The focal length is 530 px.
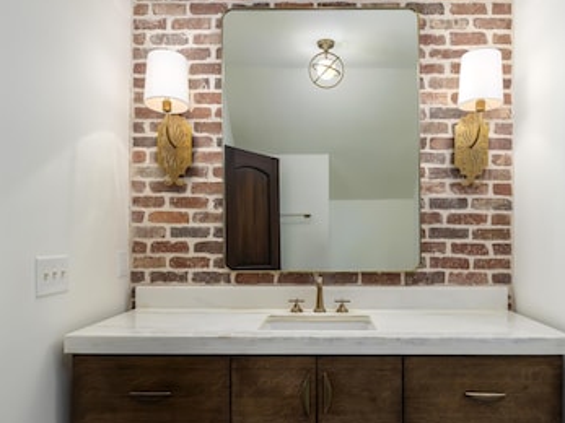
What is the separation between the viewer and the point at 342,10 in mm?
2532

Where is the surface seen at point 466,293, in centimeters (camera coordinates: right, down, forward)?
(86, 38, 238)

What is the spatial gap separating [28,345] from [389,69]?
1.85 metres

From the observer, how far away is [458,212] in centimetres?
243

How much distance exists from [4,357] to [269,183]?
1.32 meters

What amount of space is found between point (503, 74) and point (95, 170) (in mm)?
1861

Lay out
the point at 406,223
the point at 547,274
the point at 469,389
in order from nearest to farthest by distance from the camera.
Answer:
the point at 469,389
the point at 547,274
the point at 406,223

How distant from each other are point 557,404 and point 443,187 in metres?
1.12

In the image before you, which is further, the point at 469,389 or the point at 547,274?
the point at 547,274

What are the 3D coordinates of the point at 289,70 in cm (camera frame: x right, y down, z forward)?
(4, -65, 254)

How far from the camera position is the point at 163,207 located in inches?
102

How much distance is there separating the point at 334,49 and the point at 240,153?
2.13 ft

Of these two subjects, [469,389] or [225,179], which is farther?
[225,179]

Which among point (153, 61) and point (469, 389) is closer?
point (469, 389)

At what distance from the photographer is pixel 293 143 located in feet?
8.20

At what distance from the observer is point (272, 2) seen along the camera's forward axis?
2598 millimetres

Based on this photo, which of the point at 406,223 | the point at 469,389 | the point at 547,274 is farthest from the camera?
the point at 406,223

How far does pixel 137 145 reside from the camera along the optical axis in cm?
263

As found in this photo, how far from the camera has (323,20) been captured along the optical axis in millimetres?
2535

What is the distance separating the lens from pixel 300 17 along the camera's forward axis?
2.55 m

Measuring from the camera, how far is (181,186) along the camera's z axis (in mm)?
2592

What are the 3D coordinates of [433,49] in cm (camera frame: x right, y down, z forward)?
(71, -75, 249)

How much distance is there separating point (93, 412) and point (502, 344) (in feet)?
4.55
